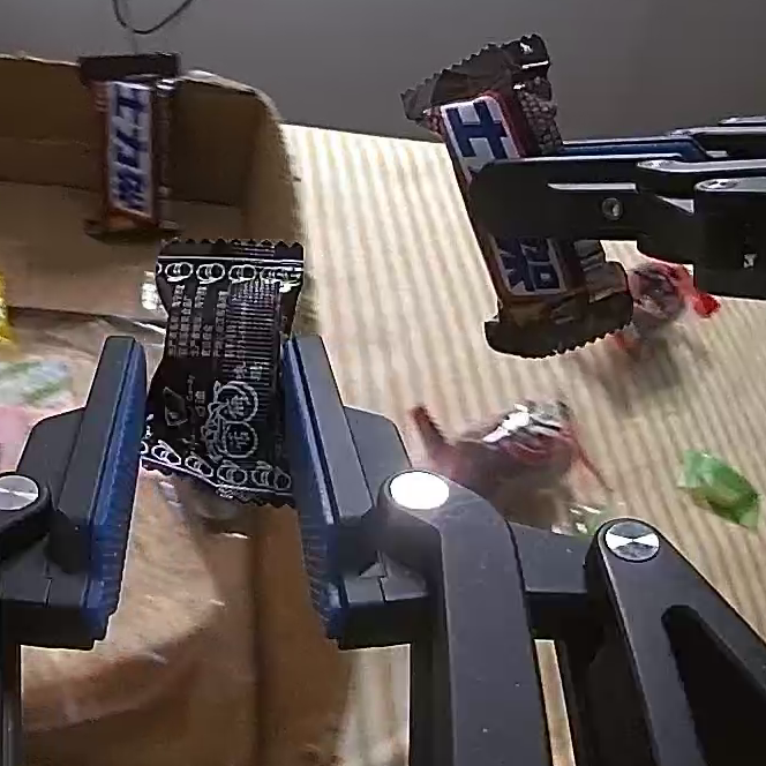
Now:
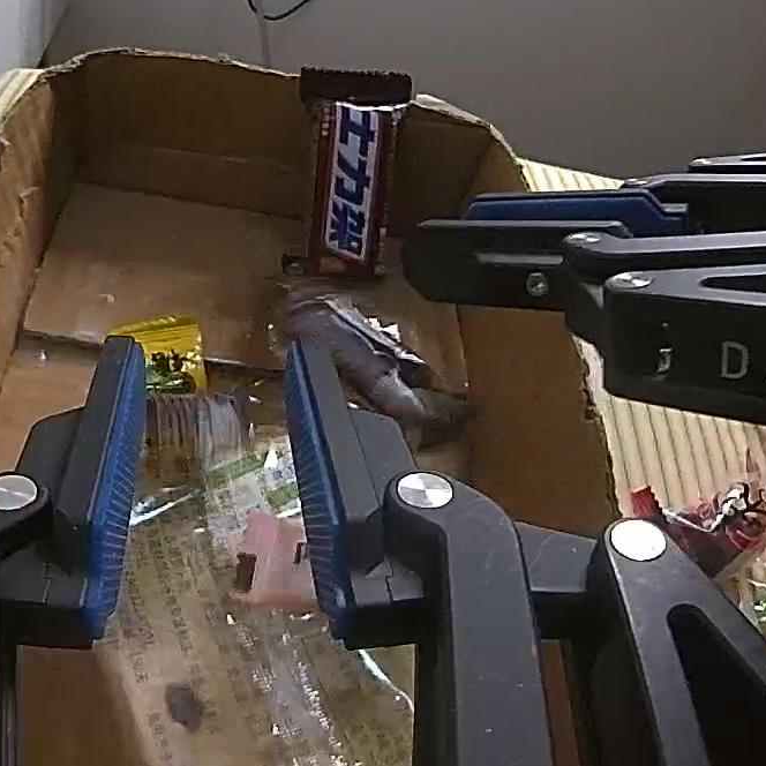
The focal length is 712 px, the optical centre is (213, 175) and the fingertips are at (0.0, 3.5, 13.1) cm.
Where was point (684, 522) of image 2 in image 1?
[464, 440]
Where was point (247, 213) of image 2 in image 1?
[60, 188]
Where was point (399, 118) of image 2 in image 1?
[170, 91]
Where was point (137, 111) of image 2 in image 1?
out of view
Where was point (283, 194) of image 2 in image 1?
[90, 169]
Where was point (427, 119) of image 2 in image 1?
[201, 91]
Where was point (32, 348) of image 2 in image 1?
out of view
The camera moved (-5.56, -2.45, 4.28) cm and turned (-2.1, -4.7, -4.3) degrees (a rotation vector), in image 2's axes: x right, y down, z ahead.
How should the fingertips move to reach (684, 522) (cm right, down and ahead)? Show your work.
In image 1: (464, 440)
Lens distortion: too large to triangulate
Estimated depth ≈ 17.4 cm
Right of the camera ≈ 15.4 cm
Down from the camera ≈ 11.3 cm
From the fingertips = (right, down, depth) - fingertips = (15.4, 11.3, 17.4) - (0.0, 3.5, 13.1) = (15.4, 7.8, 4.3) cm
Between the fingers? no
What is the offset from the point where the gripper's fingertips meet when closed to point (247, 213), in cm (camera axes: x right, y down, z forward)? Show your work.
In image 1: (60, 188)
Lens distortion: small
With the camera's turn undone = (60, 188) rotated by (2.1, 4.7, 4.3) degrees = (121, 153)
Disparity in x = 121 - 247 = -126 px
Pixels from centre = 121 - 213 = -92 px
Depth = (focal length · move right - pixels from centre · move ahead) / disparity = (712 · (-5.56) - (-92) · 4.28) / (-126) = (-3958.72 - (-393.76)) / (-126) = -3564.96 / (-126) = 28.3 cm
Right of the camera = (x - centre x) · depth / focal length = (247 - 213) · 28.3 / 712 = 1.4 cm
Down from the camera = (y - centre y) · depth / focal length = (213 - 175) · 28.3 / 712 = 1.5 cm
From the fingertips = (right, down, depth) - fingertips = (1.4, 1.5, 28.3) - (0.0, 3.5, 13.1) = (1.4, -2.0, 15.2) cm
Between the fingers? no
